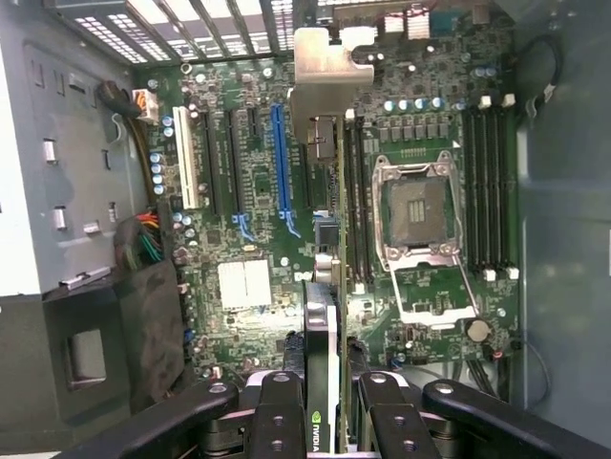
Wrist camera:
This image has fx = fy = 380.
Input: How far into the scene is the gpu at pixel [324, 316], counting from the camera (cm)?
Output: Maybe 13.5 centimetres.
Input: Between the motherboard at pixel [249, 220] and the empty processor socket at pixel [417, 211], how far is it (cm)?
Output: Looks like 14.9 centimetres.
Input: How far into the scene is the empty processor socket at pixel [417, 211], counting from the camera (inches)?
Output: Looks like 13.1 inches.
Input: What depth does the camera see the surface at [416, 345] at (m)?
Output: Looks like 0.348 metres.
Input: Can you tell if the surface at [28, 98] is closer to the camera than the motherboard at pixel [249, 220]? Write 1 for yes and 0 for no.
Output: 1
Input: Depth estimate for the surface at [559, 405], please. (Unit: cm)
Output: Maybe 29.8 centimetres.
